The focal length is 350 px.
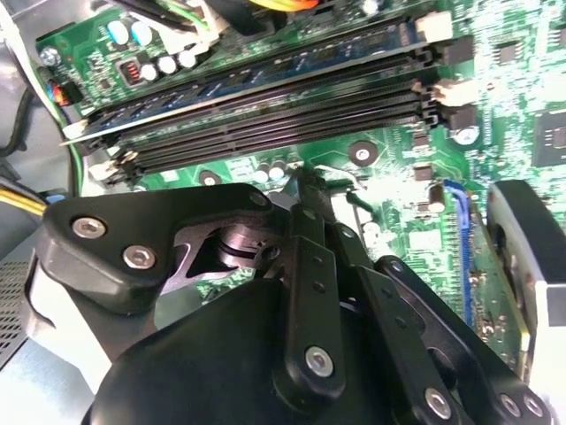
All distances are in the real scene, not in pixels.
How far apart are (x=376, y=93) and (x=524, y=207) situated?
0.197ft

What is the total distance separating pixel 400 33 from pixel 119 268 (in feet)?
0.312

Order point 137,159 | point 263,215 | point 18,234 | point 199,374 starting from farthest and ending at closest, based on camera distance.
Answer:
point 18,234
point 137,159
point 263,215
point 199,374

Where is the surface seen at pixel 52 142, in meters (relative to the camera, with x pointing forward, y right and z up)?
(0.197, -0.130, 0.038)

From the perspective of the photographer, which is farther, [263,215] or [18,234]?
[18,234]

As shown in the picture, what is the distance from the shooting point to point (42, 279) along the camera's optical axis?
0.073 metres

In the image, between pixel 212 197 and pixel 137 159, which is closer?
pixel 212 197

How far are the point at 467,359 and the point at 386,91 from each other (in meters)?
0.088

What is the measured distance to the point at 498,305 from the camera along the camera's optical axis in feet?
0.353

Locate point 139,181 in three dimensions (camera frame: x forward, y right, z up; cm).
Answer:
(18.5, -7.6, 1.6)

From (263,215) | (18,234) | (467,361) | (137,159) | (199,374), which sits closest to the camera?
(199,374)

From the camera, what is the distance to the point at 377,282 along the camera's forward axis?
3.80 inches

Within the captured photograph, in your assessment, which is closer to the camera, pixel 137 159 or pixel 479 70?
pixel 479 70

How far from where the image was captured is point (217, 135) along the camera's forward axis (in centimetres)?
15.1

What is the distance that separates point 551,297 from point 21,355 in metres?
0.182

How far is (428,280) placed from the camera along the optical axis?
183mm

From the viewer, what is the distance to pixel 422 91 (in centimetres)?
11.1

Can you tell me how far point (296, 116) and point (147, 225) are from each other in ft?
0.261

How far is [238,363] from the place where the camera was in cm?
6.6

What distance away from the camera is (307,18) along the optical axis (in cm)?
11.8

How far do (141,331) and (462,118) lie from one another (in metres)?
0.107

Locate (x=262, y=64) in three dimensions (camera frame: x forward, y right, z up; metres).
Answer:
(0.124, -0.007, 0.052)

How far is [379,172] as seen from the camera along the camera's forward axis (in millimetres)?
150
